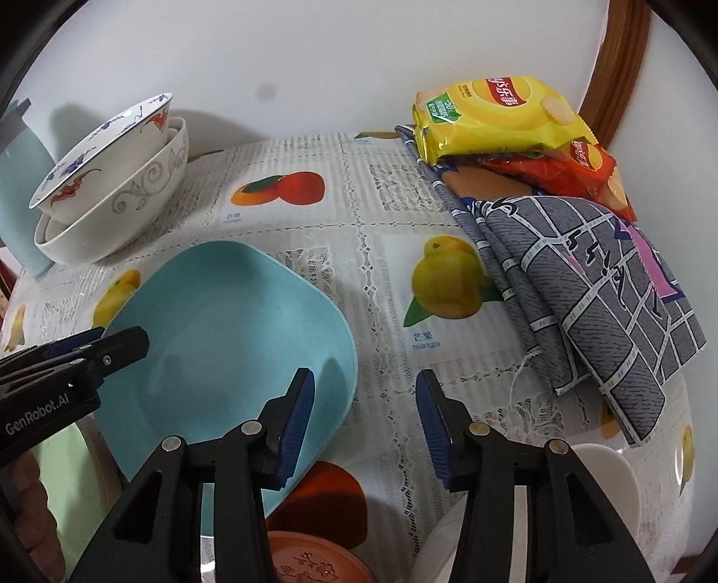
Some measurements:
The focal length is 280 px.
**What depth does the camera see pixel column 476, row 330 at in cm? No need to be exact.**
16 cm.

**Looking at this photo, what's the depth of the folded grey checked cloth at column 597, row 278 in cm? No need to be exact.**
15 cm.

**If you measured from the camera, would pixel column 287, row 246 or pixel column 290, row 75 be closer?**
Pixel column 287, row 246.

**Find the distance between pixel column 538, row 141 and the camera. Use cm. No need to be exact.**
18 cm.

**the depth at pixel column 290, row 258 in cm? No need to be exact.**
18 cm.

**the depth at pixel column 374, row 203 in cm? No need to be exact.**
22 cm.

**How far from the camera would you say pixel column 359, row 464 is in cm? No need to be exact.**
12 cm.

